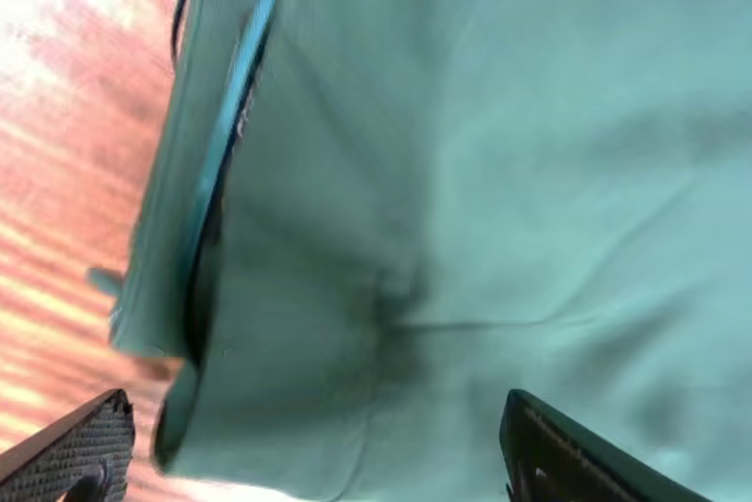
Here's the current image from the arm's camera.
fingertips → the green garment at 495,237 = 7 cm.
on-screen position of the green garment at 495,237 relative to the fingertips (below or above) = Above.
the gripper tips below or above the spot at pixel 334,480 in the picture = Above.
